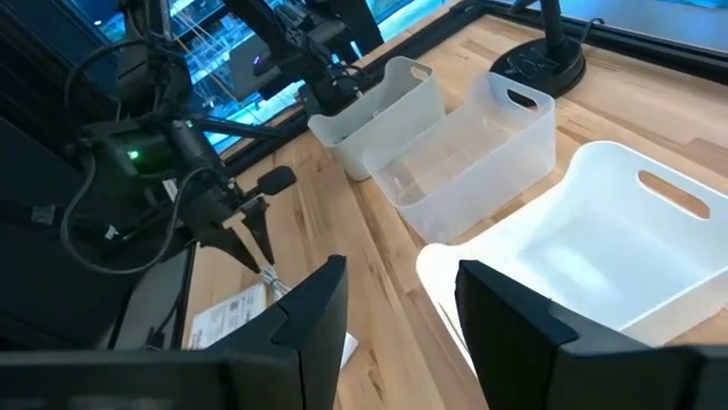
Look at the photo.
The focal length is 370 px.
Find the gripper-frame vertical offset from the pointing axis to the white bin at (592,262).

down: 104 mm

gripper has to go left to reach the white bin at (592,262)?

no

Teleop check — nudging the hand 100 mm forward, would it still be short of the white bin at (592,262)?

yes

